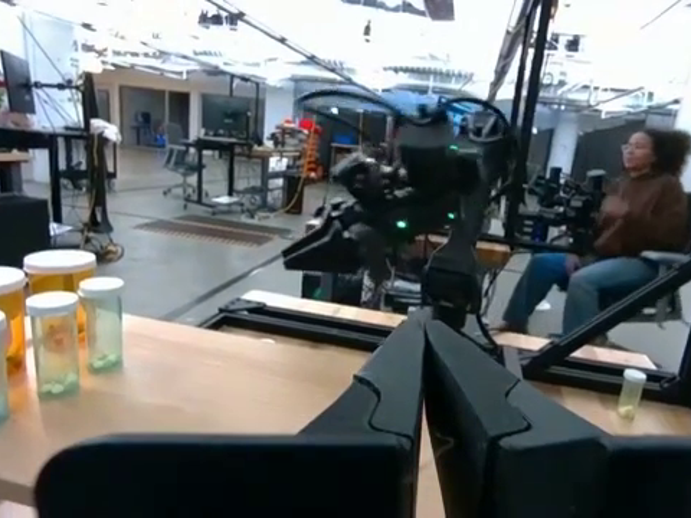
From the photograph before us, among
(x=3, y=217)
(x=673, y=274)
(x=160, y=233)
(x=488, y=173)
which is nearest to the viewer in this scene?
(x=488, y=173)

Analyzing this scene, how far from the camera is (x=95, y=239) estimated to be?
158.46 inches

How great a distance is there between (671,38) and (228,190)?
15.969ft

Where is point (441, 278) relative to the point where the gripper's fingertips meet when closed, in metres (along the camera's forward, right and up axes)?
(0.554, 0.119, -0.008)

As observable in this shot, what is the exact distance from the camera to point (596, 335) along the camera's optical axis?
0.629 m

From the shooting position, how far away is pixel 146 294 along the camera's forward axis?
10.579 ft

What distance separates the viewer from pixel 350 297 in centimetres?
216.7

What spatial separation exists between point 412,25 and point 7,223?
12.433ft

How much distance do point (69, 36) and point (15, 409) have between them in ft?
15.778

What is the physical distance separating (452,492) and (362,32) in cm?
515.8

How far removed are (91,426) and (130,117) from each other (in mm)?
5787

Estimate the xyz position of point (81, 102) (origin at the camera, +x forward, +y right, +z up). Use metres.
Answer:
(3.964, -2.125, 1.265)

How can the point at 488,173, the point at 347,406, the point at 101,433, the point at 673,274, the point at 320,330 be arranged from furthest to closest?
the point at 320,330 → the point at 673,274 → the point at 488,173 → the point at 101,433 → the point at 347,406

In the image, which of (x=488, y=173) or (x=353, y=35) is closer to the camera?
(x=488, y=173)

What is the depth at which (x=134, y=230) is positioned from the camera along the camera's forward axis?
472.8cm

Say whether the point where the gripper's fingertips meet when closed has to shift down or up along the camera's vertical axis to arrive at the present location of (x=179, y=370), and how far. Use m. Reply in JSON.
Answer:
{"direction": "down", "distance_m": 0.061}

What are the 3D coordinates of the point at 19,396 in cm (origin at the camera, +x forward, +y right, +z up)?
(30.3, -20.0, -8.5)

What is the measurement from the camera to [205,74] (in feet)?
17.119

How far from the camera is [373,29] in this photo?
4676 millimetres

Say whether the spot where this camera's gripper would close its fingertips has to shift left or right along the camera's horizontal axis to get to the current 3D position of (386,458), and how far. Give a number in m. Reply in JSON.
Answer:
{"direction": "left", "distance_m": 0.017}

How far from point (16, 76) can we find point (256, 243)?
2.173 meters

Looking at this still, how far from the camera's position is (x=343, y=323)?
31.46 inches

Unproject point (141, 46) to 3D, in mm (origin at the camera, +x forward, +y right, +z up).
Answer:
(5052, -2107, 2215)

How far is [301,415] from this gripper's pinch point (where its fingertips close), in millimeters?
217

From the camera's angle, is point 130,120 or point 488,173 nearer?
point 488,173

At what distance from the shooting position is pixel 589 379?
657mm

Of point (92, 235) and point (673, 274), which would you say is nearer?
point (673, 274)
